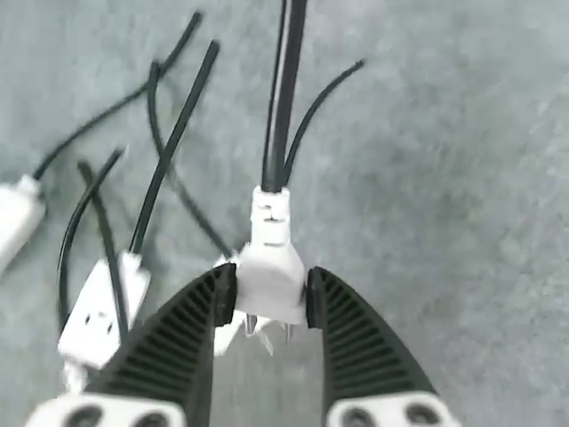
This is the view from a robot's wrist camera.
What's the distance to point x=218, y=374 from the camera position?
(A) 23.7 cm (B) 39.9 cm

A

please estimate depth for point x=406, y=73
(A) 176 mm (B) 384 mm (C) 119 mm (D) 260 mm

D

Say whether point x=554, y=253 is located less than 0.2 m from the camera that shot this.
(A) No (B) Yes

A

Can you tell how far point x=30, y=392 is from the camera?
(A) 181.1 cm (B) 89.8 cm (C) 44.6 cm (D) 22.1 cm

D

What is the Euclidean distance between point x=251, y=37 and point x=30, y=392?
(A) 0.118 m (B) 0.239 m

B

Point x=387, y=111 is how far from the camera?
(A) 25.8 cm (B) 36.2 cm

A

